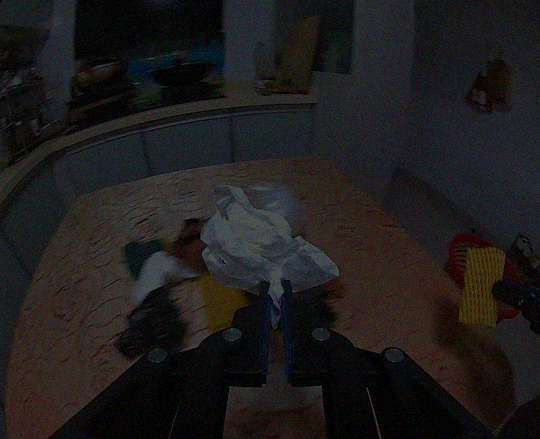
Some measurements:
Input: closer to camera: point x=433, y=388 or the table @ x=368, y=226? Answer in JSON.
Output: {"result": "point x=433, y=388"}
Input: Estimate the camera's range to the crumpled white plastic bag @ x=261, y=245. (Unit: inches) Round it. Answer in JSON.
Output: {"result_in": 5}
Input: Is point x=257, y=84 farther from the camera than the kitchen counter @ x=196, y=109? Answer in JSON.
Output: {"result": true}
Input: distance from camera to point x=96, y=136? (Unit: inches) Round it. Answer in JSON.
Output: {"result_in": 27}
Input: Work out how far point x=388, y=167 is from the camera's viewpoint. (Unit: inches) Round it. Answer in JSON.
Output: {"result_in": 40}
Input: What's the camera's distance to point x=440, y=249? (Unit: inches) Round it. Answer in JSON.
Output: {"result_in": 50}
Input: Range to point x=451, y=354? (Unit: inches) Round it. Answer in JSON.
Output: {"result_in": 7}
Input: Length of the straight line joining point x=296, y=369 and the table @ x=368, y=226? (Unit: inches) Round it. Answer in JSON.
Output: {"result_in": 13}
